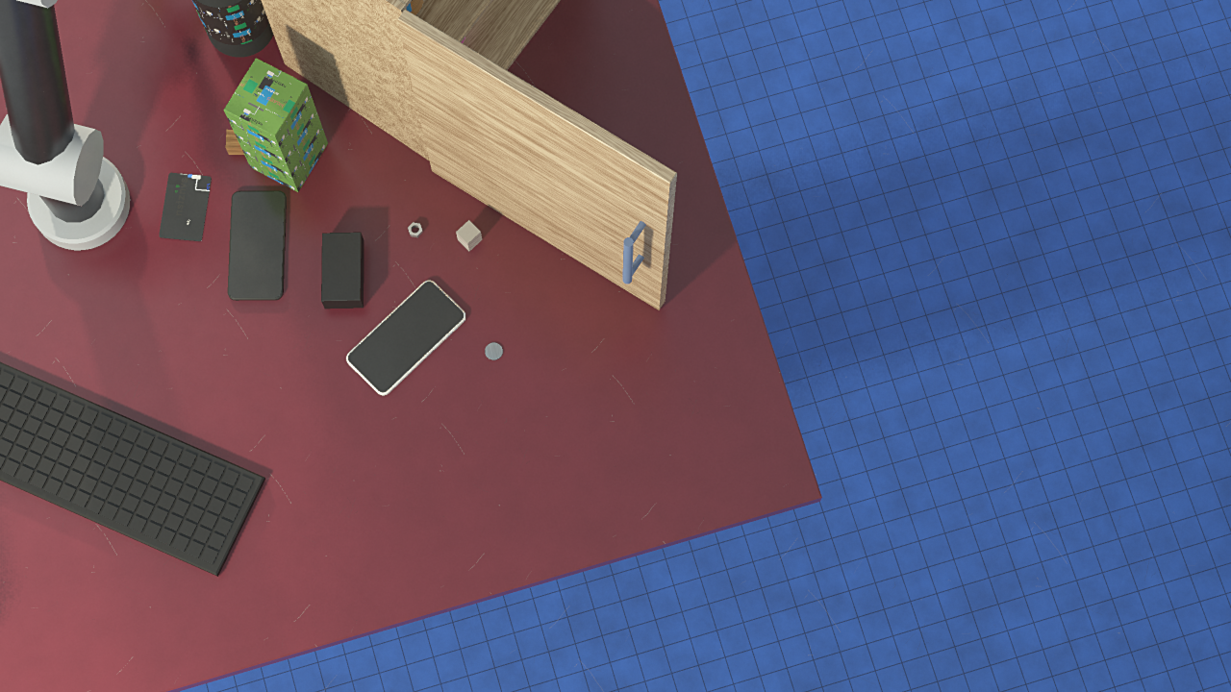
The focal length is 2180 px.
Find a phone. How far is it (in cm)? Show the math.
Location: (406, 337)
Opposite edges: (363, 378), (448, 297)
Size in the image = √((448 − 363)² + (378 − 297)²) = 117 px
Actual size ≈ 14.4 cm
Distance = focal length × actual size ÷ size in the image = 2180 × 14.4 ÷ 117 = 268.3 cm
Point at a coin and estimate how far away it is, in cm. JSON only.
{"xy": [493, 351], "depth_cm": 267.1}
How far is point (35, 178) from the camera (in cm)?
251.8
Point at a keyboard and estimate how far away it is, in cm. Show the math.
Location: (121, 472)
Opposite edges: (89, 519), (133, 420)
Size in the image = √((133 − 89)² + (519 − 420)²) = 108 px
Actual size ≈ 12.8 cm
Distance = focal length × actual size ÷ size in the image = 2180 × 12.8 ÷ 108 = 258.4 cm
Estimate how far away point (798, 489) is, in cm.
263.0
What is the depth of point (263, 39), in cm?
275.5
